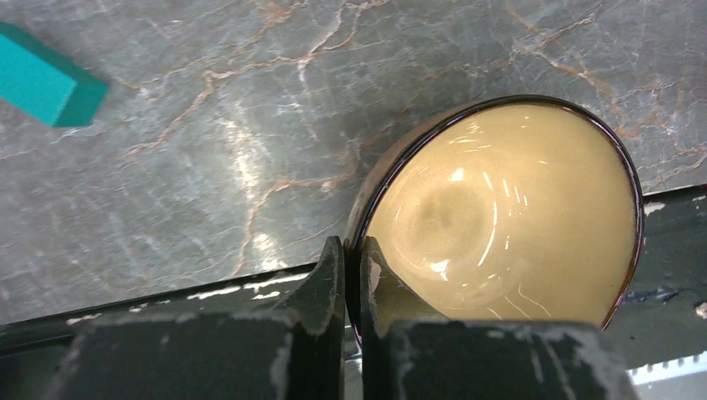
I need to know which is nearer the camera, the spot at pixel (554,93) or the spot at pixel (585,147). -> The spot at pixel (585,147) sits closer.
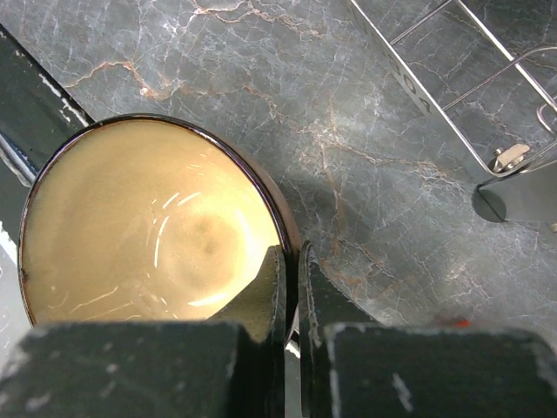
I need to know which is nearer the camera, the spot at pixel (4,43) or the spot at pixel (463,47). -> The spot at pixel (463,47) sits closer.
